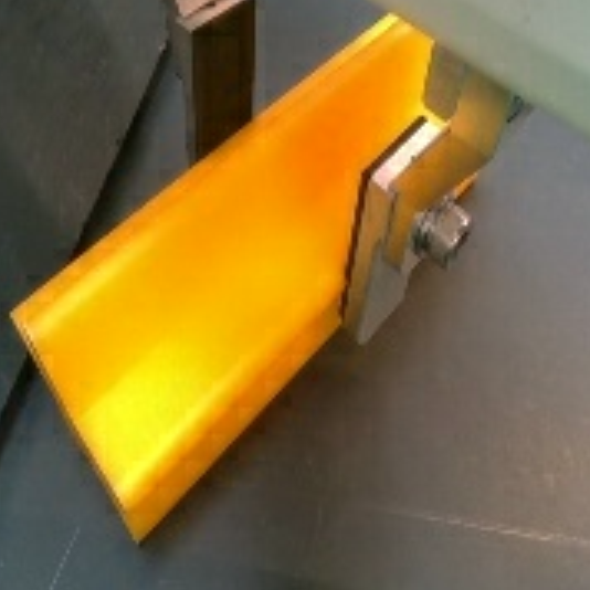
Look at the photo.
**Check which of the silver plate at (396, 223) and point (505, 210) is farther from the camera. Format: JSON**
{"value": "point (505, 210)"}

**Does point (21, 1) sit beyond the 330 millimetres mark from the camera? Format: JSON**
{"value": false}

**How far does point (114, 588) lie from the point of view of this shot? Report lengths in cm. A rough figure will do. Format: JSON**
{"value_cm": 12}

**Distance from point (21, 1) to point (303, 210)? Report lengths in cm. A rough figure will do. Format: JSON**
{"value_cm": 13}

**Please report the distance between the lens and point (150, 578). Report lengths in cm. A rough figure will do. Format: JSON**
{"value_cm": 12}

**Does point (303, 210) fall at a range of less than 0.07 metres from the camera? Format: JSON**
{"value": false}

